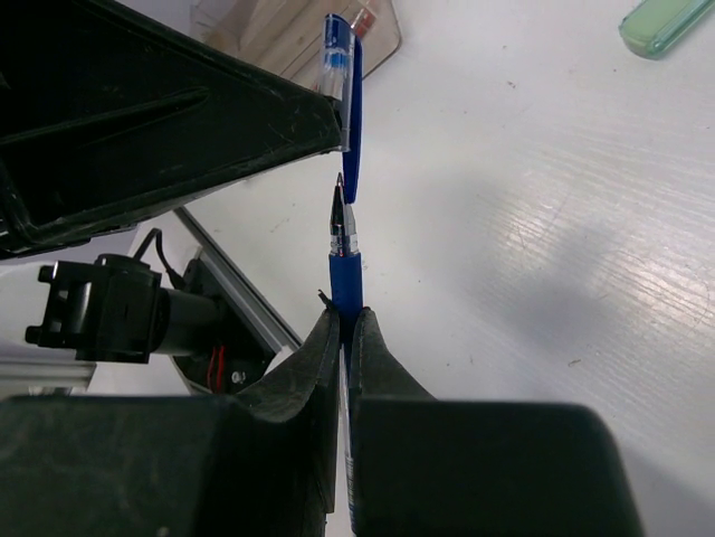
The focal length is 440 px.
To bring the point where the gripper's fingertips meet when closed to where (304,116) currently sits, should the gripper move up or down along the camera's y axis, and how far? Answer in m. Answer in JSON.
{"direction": "up", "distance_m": 0.058}

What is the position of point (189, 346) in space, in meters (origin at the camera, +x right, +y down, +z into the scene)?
(-0.168, 0.076, 0.413)

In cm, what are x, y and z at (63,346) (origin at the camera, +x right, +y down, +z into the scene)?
(-22.6, 6.0, 32.2)

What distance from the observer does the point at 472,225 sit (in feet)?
0.917

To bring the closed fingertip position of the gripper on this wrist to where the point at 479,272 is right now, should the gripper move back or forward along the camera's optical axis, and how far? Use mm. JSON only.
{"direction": "forward", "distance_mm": 119}

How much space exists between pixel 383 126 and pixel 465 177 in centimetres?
9.7

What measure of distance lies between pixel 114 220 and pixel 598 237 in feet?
0.714

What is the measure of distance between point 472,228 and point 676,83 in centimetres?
12.7

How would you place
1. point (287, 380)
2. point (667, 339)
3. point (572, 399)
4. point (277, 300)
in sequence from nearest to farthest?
point (287, 380) → point (667, 339) → point (572, 399) → point (277, 300)

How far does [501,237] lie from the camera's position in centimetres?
26.4

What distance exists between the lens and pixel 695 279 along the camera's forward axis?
0.195 meters

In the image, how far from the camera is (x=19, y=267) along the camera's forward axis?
1.075ft

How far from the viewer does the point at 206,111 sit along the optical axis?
11.3cm

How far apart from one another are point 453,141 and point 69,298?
307 mm

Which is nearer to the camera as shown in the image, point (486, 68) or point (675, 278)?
point (675, 278)

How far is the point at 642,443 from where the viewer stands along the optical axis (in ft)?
0.640

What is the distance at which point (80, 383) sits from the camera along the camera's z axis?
661 mm

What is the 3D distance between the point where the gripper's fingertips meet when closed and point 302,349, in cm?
4.4

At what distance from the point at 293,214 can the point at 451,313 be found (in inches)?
7.82

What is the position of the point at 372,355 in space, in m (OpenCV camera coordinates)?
(0.001, 0.021, 0.102)

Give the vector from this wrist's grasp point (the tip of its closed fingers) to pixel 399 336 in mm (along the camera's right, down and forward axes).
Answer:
(28, 29, 150)

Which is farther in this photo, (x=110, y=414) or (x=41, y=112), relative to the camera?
(x=41, y=112)

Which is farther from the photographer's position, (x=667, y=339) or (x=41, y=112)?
(x=667, y=339)

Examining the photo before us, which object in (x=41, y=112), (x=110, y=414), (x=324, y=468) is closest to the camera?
(x=110, y=414)

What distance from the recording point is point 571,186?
24.2 centimetres

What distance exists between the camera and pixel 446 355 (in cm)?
27.2
